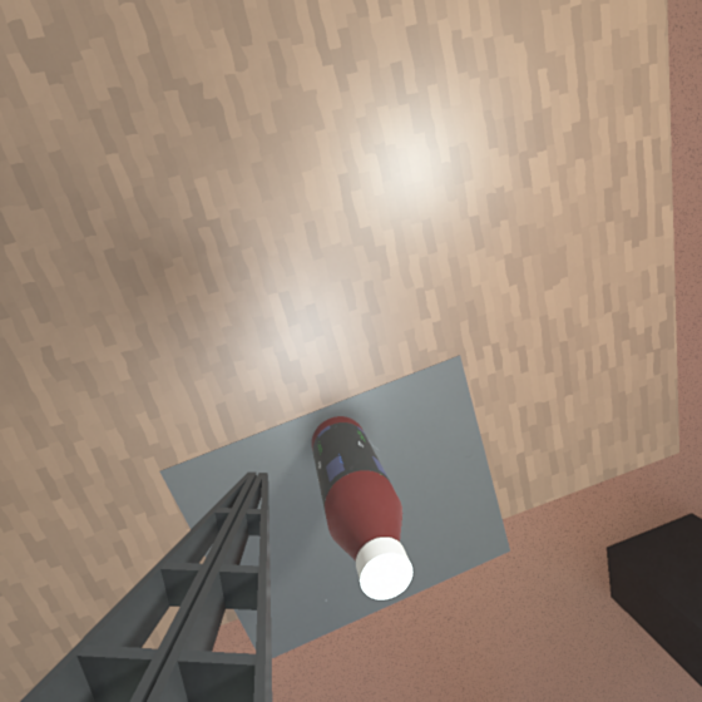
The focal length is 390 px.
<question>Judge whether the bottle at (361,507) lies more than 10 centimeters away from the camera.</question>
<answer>yes</answer>
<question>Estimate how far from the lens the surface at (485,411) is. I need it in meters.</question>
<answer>0.408 meters</answer>
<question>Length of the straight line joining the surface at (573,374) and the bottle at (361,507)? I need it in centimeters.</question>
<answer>29.6 centimeters</answer>
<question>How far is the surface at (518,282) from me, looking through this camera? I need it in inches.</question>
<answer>15.0 inches</answer>
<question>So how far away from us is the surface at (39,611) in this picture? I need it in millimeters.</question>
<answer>364 millimeters</answer>
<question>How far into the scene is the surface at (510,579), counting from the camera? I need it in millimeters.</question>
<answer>1327 millimeters</answer>
